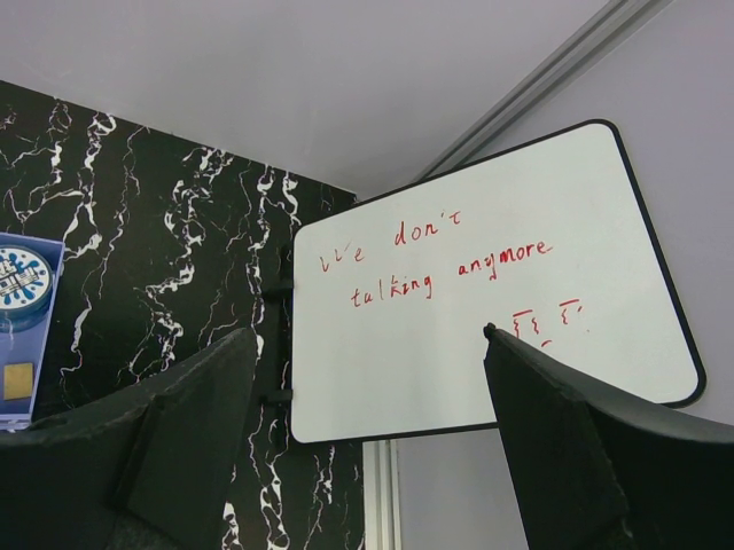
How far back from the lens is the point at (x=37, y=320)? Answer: About 17.2 in.
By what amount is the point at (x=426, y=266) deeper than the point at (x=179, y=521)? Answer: About 16.7 in.
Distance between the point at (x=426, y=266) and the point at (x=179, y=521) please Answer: About 17.3 in.
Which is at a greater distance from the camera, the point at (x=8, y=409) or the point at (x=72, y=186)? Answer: The point at (x=72, y=186).
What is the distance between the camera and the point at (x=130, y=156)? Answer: About 22.7 in.
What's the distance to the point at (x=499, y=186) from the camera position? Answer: About 19.8 in.
